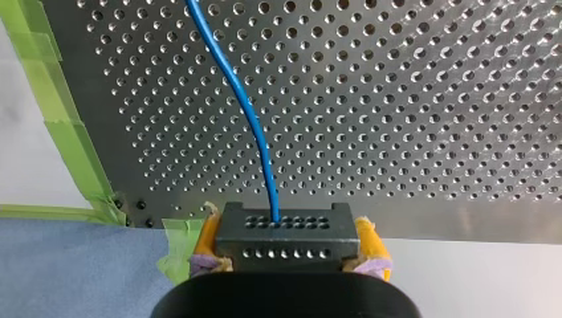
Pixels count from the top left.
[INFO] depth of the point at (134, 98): 14.8 in
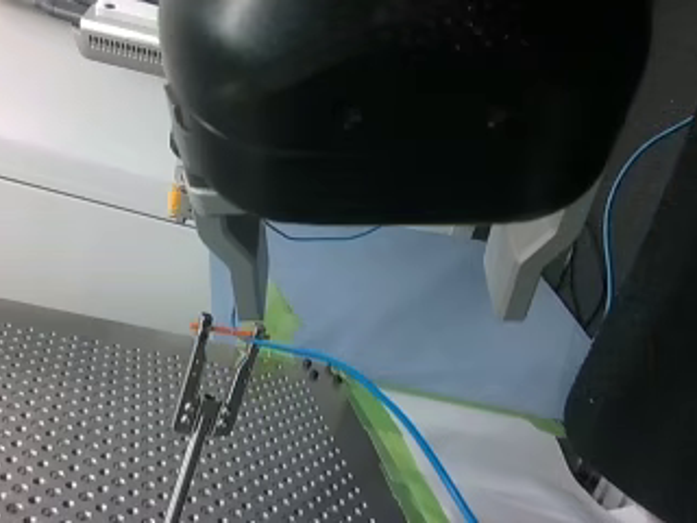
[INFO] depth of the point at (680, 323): 29.6 in
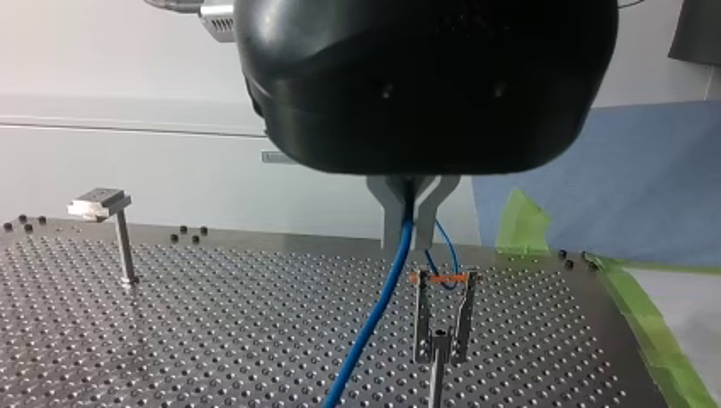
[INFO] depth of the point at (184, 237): 28.2 in
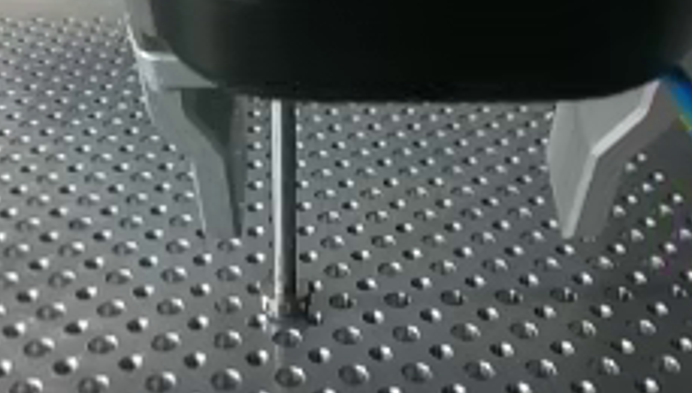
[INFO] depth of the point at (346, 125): 18.0 in
